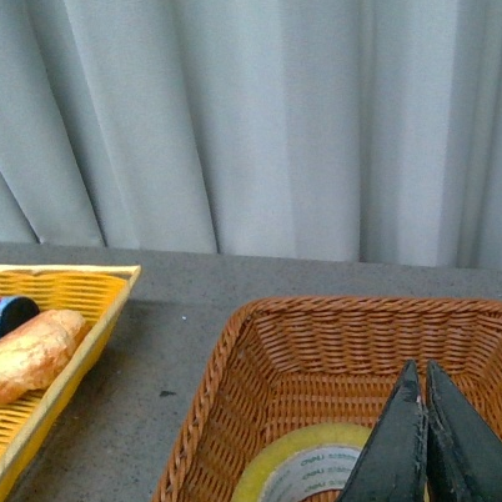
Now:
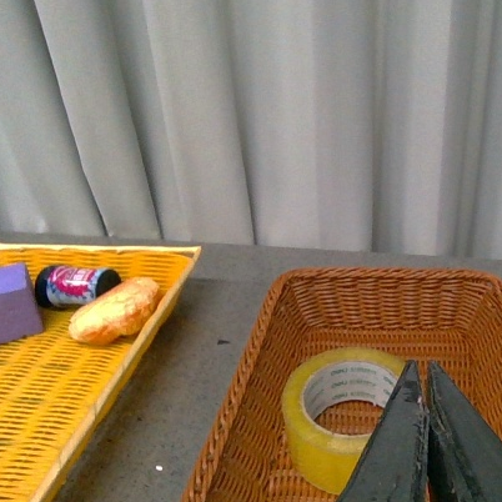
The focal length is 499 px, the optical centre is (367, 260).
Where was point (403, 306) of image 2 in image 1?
[400, 346]
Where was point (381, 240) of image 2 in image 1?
[371, 249]
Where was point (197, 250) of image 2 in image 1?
[136, 270]
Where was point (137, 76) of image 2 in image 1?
[57, 45]
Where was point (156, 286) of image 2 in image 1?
[80, 320]
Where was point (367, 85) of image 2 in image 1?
[352, 57]
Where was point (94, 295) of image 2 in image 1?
out of view
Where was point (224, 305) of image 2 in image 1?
[173, 338]
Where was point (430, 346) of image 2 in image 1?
hidden
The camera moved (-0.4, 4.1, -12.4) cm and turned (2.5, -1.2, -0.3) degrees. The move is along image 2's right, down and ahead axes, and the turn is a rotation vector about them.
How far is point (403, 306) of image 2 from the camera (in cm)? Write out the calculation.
Same point in image 1: (400, 346)
Lens distortion: small
With the camera's turn undone = (400, 346) rotated by (-2.5, 1.2, 0.3) degrees = (410, 369)
Disparity in y = 369 - 306 = 63 px
Pixels from centre = 369 - 260 = 109 px
Depth = (focal length * move down - pixels from centre * move ahead) / disparity = (499 * 4.1 - 109 * (-12.4)) / 63 = (2045.9 - (-1351.6)) / 63 = 3397.5 / 63 = 53.9 cm
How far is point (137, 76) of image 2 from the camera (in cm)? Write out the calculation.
Same point in image 1: (57, 45)
Lens distortion: too large to triangulate
Depth ≈ 62.4 cm
